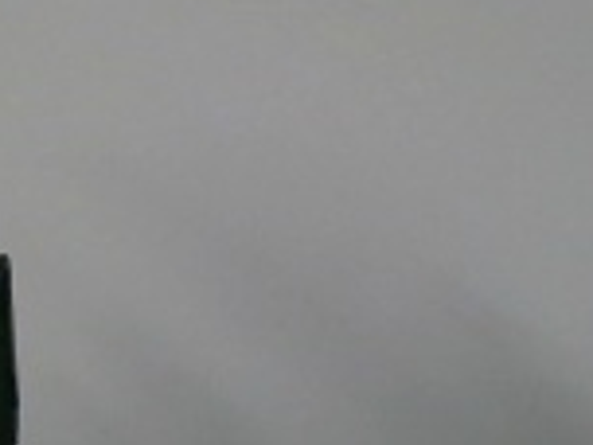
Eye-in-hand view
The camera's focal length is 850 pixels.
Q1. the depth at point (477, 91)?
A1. It's about 22 cm away.

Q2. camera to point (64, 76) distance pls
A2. Its depth is about 23 cm.

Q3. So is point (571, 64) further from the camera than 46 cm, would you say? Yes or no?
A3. No

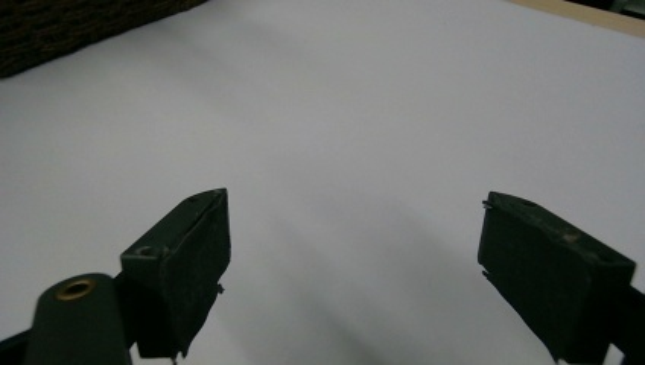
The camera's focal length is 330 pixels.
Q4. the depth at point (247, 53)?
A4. It's about 31 cm away.

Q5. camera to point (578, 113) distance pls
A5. Its depth is about 24 cm.

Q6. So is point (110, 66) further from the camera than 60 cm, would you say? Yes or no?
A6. No

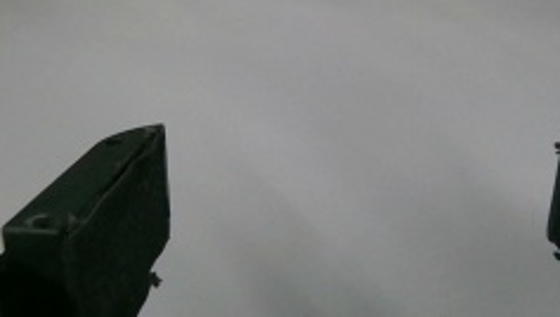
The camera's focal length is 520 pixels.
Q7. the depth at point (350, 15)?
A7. It's about 22 cm away.

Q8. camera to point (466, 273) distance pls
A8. Its depth is about 16 cm.

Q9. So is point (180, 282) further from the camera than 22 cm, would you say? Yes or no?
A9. No

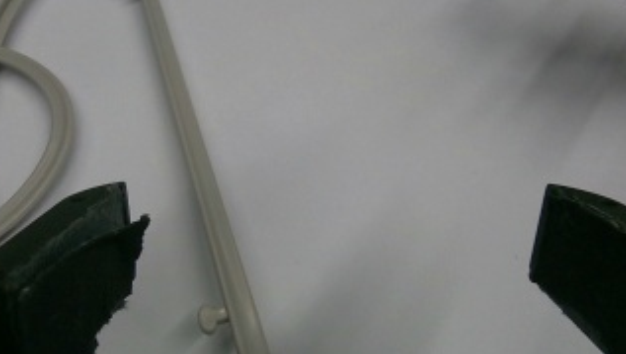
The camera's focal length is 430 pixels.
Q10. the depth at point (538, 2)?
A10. It's about 37 cm away.

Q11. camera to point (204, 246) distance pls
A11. Its depth is about 19 cm.

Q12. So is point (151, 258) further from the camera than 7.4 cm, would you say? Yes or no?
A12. Yes

